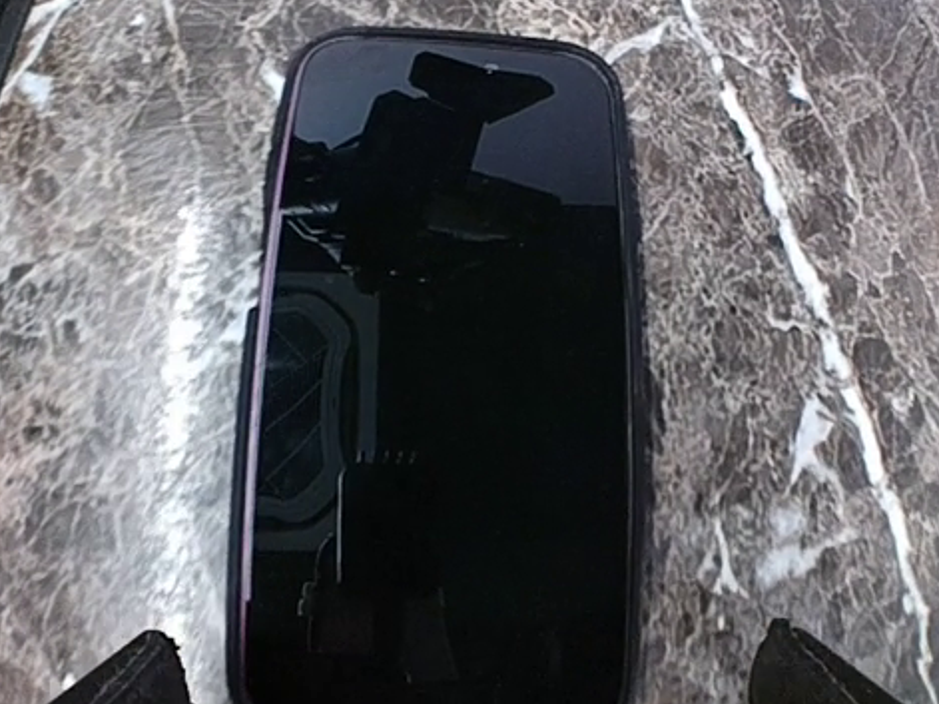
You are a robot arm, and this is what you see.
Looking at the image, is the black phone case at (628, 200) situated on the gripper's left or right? right
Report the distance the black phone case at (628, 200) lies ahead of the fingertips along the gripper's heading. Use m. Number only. 0.077
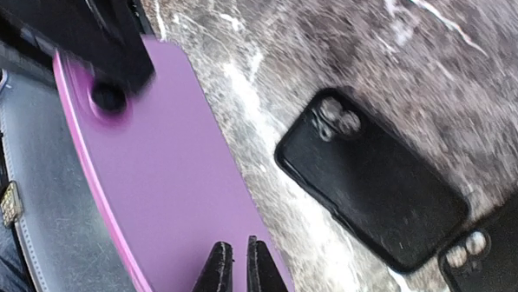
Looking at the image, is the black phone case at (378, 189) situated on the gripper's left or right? right
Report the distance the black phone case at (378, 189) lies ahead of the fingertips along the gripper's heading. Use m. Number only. 0.087
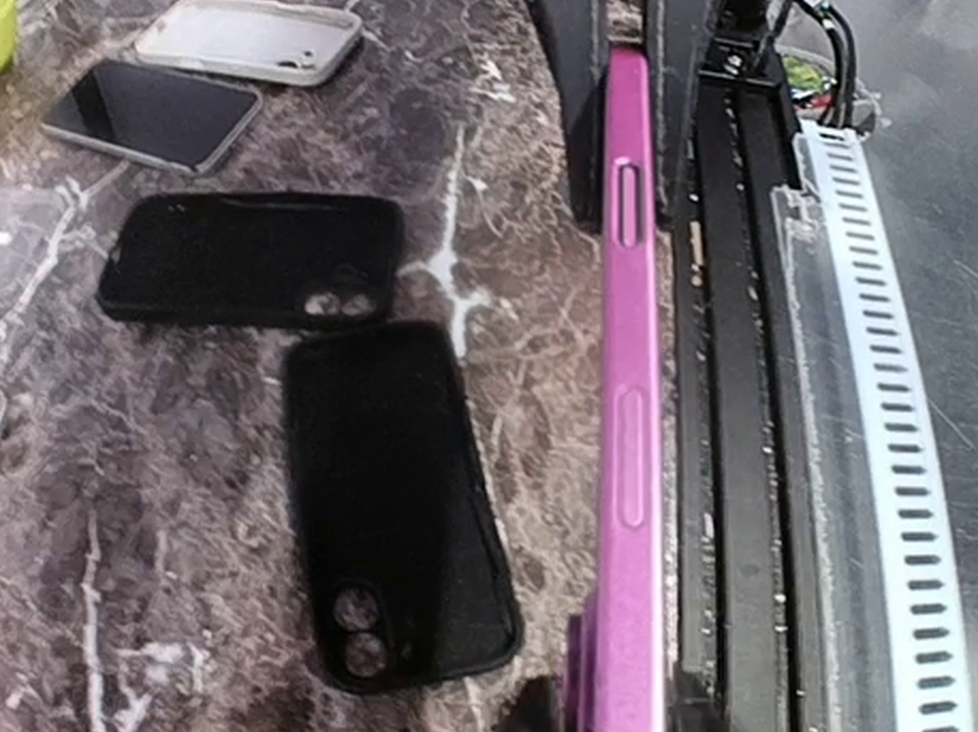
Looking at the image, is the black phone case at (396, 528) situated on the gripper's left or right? left
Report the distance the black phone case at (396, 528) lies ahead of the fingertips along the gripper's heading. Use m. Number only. 0.147
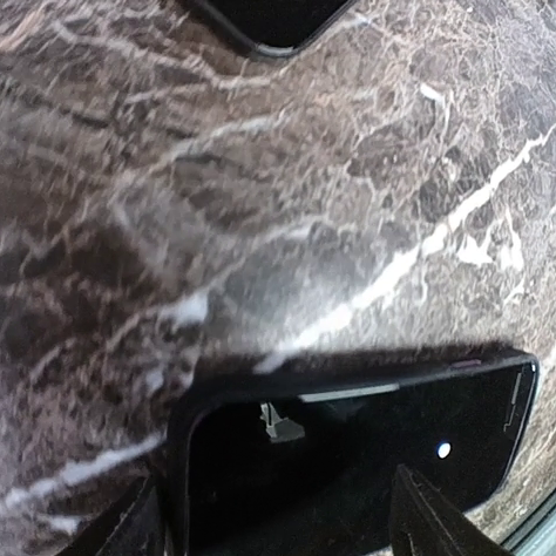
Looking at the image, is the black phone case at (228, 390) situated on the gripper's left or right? left
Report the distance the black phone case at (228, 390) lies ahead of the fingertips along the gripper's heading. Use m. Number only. 0.012
